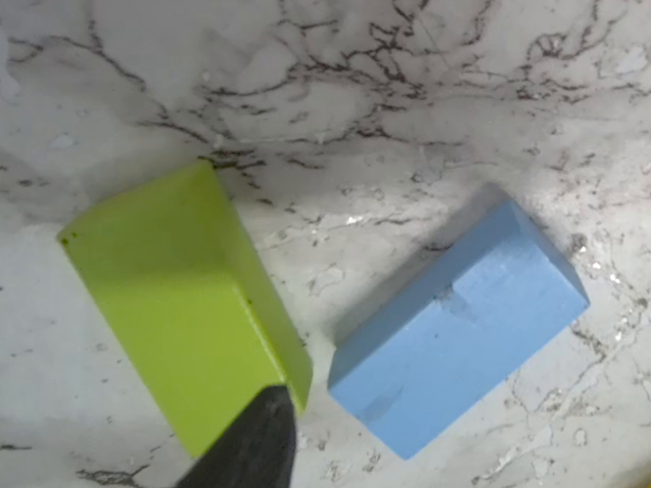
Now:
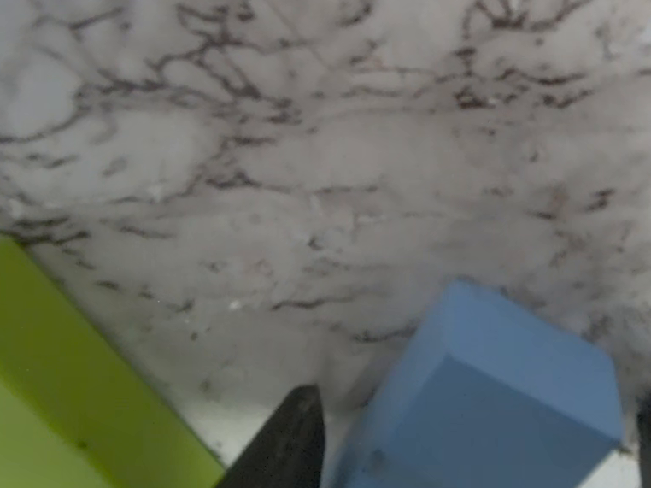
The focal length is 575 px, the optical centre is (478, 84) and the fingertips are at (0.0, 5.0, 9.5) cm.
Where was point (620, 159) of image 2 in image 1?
[600, 136]
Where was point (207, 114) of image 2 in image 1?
[369, 89]
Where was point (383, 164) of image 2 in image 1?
[468, 129]
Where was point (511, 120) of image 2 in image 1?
[544, 108]
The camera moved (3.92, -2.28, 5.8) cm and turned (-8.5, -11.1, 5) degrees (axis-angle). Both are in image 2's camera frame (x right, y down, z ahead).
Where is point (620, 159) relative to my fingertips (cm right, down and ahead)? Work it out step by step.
Same point in image 1: (600, 136)
Lens distortion: small
With the camera's turn undone = (600, 136) rotated by (8.5, 11.1, -5) degrees = (723, 34)
Parallax in y = 34 − 159 = -125 px
Pixels from centre = 34 − 84 = -50 px
Depth = (focal length × move down − pixels from centre × move ahead) / parallax = (575 × (-2.28) − (-50) × 5.8) / (-125) = (-1311 − (-290)) / (-125) = -1021 / (-125) = 8.2 cm
Right of the camera = (x − centre x) × depth / focal length = (620 − 478) × 8.2 / 575 = 2.0 cm
Down from the camera = (y − centre y) × depth / focal length = (159 − 84) × 8.2 / 575 = 1.1 cm
Offset = (right, down, depth) − fingertips = (2.0, 1.1, 8.2) − (0.0, 5.0, 9.5) = (2.0, -3.9, -1.3) cm
Is that point where the fingertips would close? no
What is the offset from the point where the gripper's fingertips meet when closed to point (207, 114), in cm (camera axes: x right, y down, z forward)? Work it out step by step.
Same point in image 1: (369, 89)
Lens distortion: small
With the camera's turn undone = (369, 89) rotated by (8.5, 11.1, -5) degrees = (478, 8)
Parallax in x = 478 − 207 = 271 px
Pixels from centre = 478 − 478 = 0 px
Depth = (focal length × move right − pixels from centre × move ahead) / parallax = (575 × 3.92 − 0 × 5.8) / 271 = (2254 − 0) / 271 = 2254 / 271 = 8.3 cm
Right of the camera = (x − centre x) × depth / focal length = (207 − 478) × 8.3 / 575 = -3.9 cm
Down from the camera = (y − centre y) × depth / focal length = (114 − 84) × 8.3 / 575 = 0.4 cm
Offset = (right, down, depth) − fingertips = (-3.9, 0.4, 8.3) − (0.0, 5.0, 9.5) = (-3.9, -4.6, -1.2) cm
Is that point where the fingertips would close? no
